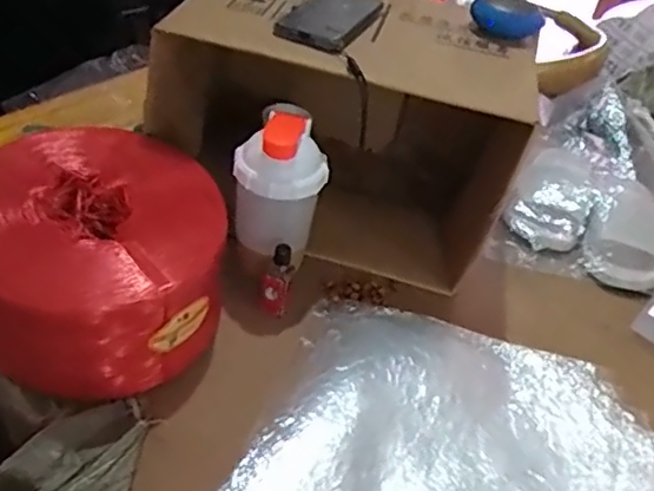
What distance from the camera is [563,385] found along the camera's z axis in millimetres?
681

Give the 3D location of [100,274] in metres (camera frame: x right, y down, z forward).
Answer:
(-0.195, 0.025, 0.555)

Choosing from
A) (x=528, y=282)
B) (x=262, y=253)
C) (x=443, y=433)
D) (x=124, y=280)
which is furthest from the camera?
(x=528, y=282)

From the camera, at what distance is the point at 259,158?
66.5cm

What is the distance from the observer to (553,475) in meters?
0.610

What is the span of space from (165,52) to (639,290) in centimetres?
65.5

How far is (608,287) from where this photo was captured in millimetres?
872

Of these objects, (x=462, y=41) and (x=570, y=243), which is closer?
(x=462, y=41)

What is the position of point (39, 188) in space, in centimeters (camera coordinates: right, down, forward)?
(-28.5, -5.7, 63.5)

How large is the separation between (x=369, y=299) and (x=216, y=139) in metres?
0.396

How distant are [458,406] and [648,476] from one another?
17.6 centimetres

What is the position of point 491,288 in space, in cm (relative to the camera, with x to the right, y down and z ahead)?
(19.9, 5.2, 81.0)

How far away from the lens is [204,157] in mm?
1032

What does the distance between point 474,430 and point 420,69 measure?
0.374m

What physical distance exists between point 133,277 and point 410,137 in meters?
0.515

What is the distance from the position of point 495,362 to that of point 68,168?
1.592ft

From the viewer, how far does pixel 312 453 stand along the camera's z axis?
0.586 m

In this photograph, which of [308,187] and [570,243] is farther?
[570,243]

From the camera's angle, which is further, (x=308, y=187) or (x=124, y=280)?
(x=308, y=187)

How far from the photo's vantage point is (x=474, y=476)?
0.602 meters

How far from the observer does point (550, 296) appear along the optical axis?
823 mm

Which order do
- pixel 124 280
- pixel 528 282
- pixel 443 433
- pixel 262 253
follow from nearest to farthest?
pixel 124 280
pixel 443 433
pixel 262 253
pixel 528 282

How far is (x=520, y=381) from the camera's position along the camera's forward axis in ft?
2.232
